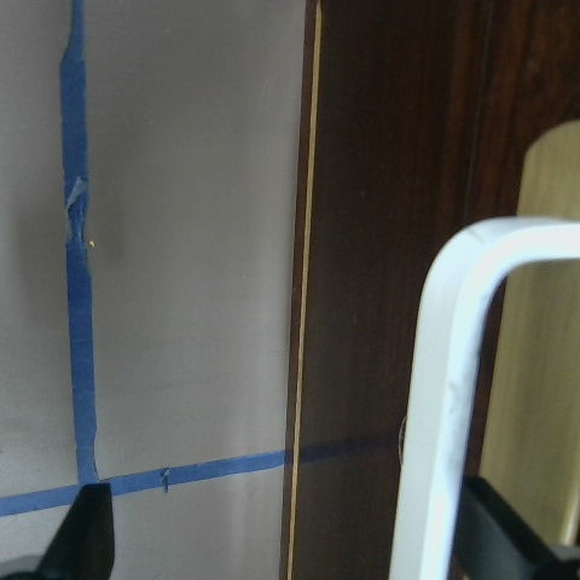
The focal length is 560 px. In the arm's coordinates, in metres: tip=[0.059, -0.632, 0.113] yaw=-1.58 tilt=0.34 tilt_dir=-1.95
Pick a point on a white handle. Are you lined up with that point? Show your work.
White handle: at (467, 272)
Where the gripper would land: (184, 358)
Offset right in the image: about 0.024 m
Offset up in the image: about 0.069 m
Image right, in the arm's axes = (cos(yaw), sin(yaw)) = (cos(-1.58), sin(-1.58)) = (-0.009, -1.000)
Image up, in the arm's axes = (-sin(yaw), cos(yaw)) = (1.000, -0.009)
Move = offset right * image right + offset up * image up = 0.024 * (-0.009, -1.000) + 0.069 * (1.000, -0.009) = (0.069, -0.025) m
Goal = tip + move = (0.059, -0.632) + (0.069, -0.025) = (0.128, -0.657) m
Distance to move = sqrt(0.069^2 + (-0.025)^2) = 0.073 m
Lined up (within 0.02 m)? 0.073 >= 0.02, so no
